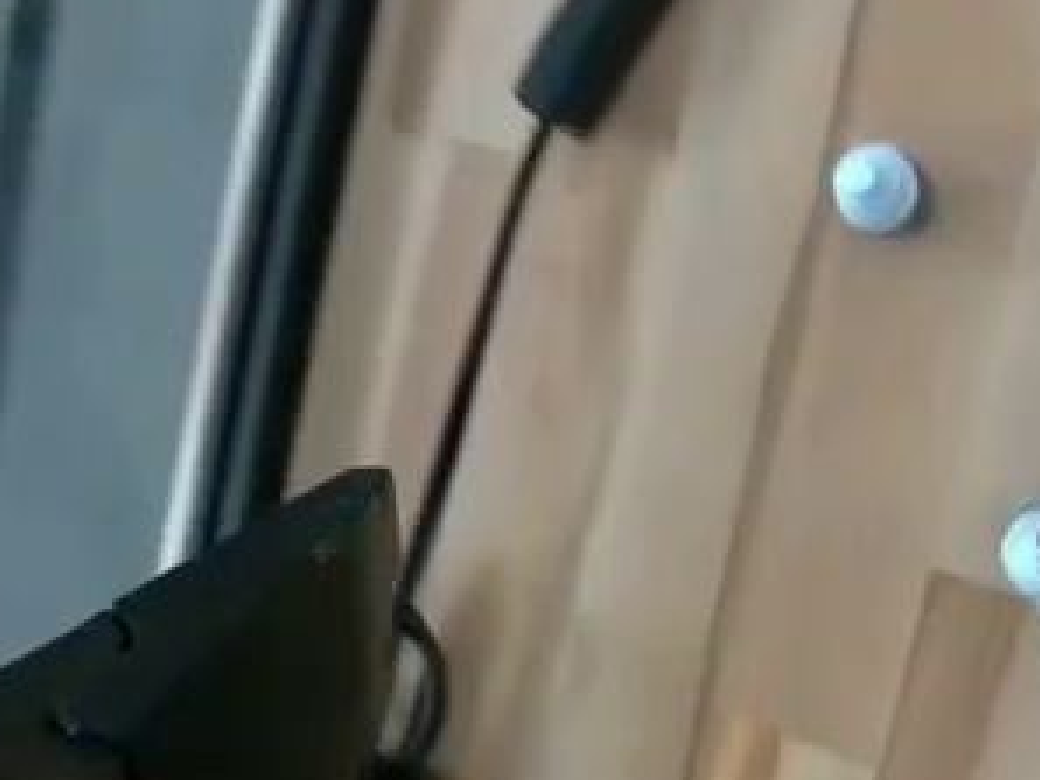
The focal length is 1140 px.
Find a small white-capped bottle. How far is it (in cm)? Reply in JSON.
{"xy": [877, 194], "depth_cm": 24.9}
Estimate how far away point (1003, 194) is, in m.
0.26
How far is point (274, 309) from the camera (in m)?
0.32
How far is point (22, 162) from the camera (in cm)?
144.5
